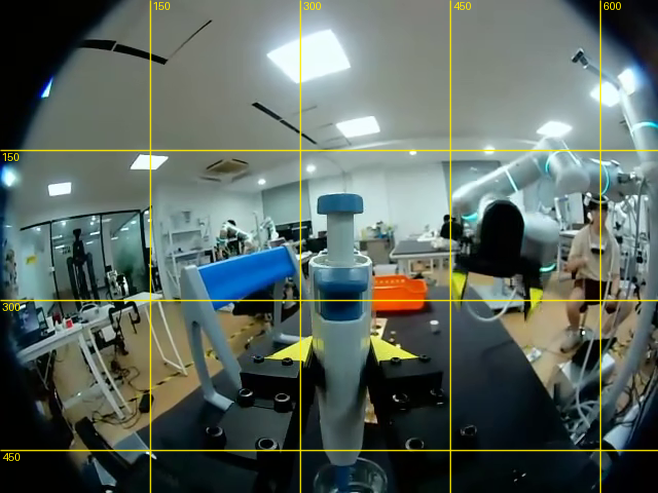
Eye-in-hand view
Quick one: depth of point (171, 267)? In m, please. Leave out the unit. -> 3.64
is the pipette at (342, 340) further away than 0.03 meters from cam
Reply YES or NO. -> YES.
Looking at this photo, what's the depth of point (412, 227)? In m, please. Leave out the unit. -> 5.27
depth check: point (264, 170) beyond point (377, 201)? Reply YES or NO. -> NO.
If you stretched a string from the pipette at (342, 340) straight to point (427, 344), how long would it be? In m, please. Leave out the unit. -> 0.49
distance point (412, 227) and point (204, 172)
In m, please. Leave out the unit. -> 5.03
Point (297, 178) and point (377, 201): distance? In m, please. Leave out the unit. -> 2.25
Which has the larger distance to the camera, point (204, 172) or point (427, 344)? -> point (204, 172)
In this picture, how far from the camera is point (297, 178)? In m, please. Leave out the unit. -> 5.60
